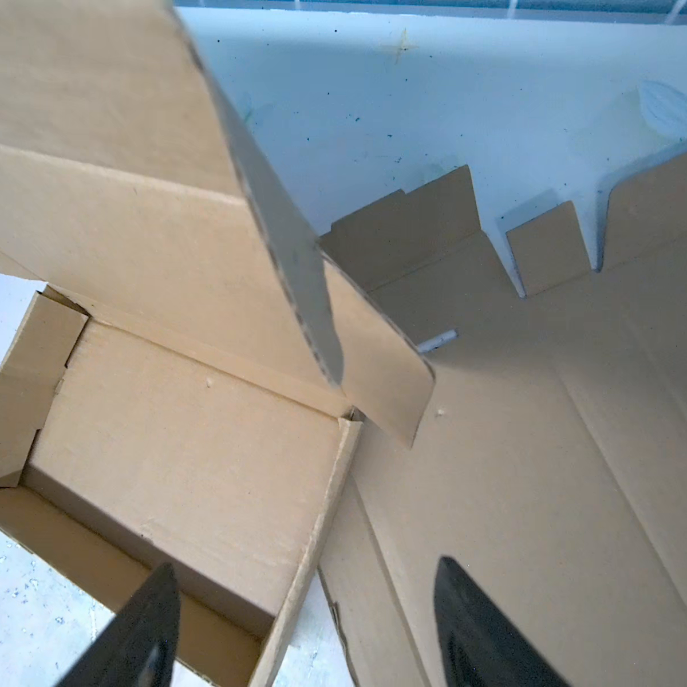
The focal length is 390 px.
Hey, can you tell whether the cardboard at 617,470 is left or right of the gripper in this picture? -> right
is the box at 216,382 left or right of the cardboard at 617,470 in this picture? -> left
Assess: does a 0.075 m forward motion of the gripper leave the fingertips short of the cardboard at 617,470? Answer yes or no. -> yes
